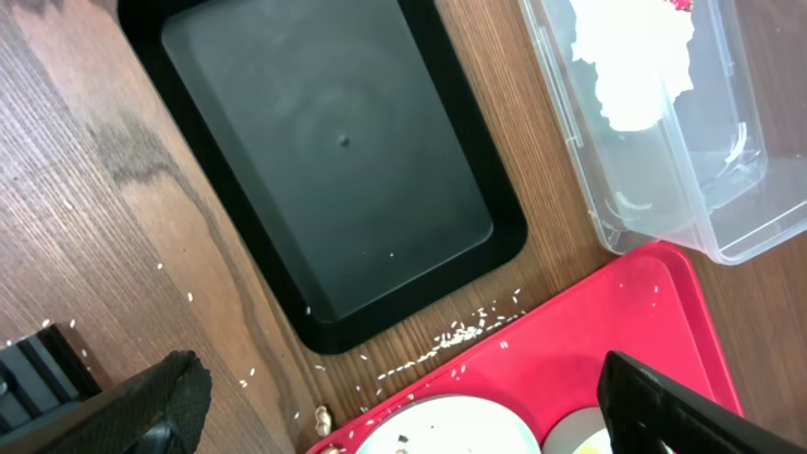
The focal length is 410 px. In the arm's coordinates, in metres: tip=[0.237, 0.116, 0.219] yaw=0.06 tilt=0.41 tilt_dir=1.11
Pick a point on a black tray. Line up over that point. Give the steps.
Black tray: pixel (315, 88)
Going straight down, the gripper lands at: (340, 240)
Offset right in the image ≈ -0.018 m
Offset up in the image ≈ 0.113 m
Image right, in the arm's axes = (cos(yaw), sin(yaw)) = (cos(0.06), sin(0.06)) = (0.998, 0.060)
Image up, in the arm's axes = (-sin(yaw), cos(yaw)) = (-0.060, 0.998)
Move = offset right · image right + offset up · image up = -0.018 · (0.998, 0.060) + 0.113 · (-0.060, 0.998) = (-0.025, 0.112) m
Goal = tip + move = (0.237, 0.116) + (-0.025, 0.112) = (0.212, 0.228) m
Length of the move = √((-0.025)² + 0.112²) = 0.115 m
Lined up before moving (within 0.02 m)? 0.115 ≥ 0.02, so no
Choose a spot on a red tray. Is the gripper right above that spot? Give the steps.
Red tray: pixel (634, 310)
Going straight down, the gripper lands at: (340, 240)
Offset right in the image ≈ 0.277 m
Offset up in the image ≈ -0.073 m
Image right, in the arm's axes = (cos(yaw), sin(yaw)) = (cos(0.06), sin(0.06)) = (0.998, 0.060)
Image up, in the arm's axes = (-sin(yaw), cos(yaw)) = (-0.060, 0.998)
Move = offset right · image right + offset up · image up = 0.277 · (0.998, 0.060) + (-0.073) · (-0.060, 0.998) = (0.281, -0.056) m
Goal = tip + move = (0.237, 0.116) + (0.281, -0.056) = (0.518, 0.060) m
Length of the move = √(0.281² + (-0.056)²) = 0.287 m
Lined up (within 0.02 m)? 0.287 ≥ 0.02, so no
